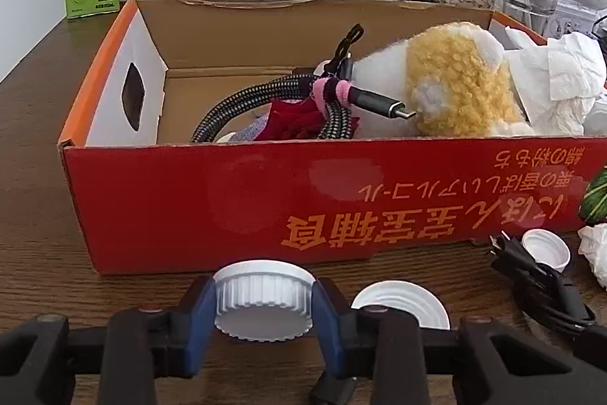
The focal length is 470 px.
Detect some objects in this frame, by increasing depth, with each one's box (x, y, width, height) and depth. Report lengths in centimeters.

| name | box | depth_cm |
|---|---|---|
| white round lid | [351, 280, 99, 49] | 18.6 |
| black cable | [492, 233, 105, 104] | 19.3 |
| yellow plush toy | [352, 23, 181, 115] | 21.3 |
| crumpled white tissue | [506, 33, 100, 103] | 21.5 |
| white round lid | [521, 229, 50, 42] | 21.8 |

